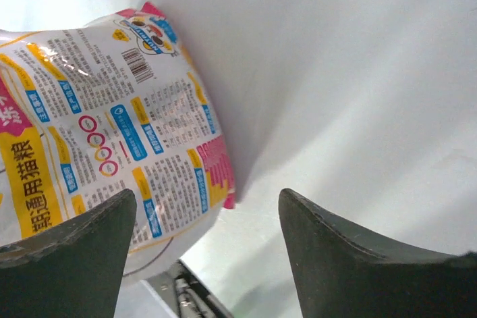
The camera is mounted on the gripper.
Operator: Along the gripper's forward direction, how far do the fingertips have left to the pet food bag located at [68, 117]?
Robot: About 114mm along the axis.
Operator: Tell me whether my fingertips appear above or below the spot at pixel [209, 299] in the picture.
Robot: The fingertips appear above the spot at pixel [209, 299] in the picture.
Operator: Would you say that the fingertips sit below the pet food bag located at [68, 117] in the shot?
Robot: Yep.
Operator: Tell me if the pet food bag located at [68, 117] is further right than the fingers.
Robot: Nope.
